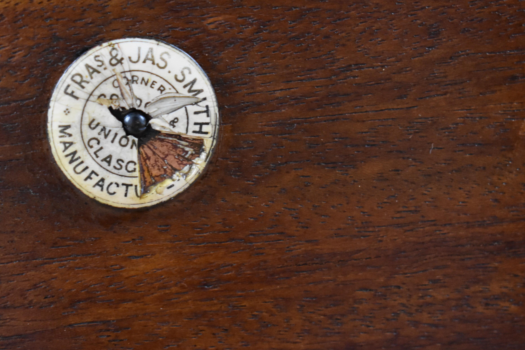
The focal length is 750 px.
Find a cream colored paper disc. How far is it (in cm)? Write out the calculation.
Pixel: (125, 108)
Edge pixels: (59, 165), (208, 79)
Size in the image = sqrt((208 - 59)^2 + (165 - 79)^2) = 172 px
Real size ≈ 2.5 cm
Distance from the camera = focal length * real size / size in the image = 750 * 2.5 / 172 = 10.9 cm
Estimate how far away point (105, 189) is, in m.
0.11
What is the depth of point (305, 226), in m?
0.11
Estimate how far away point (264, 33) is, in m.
0.11
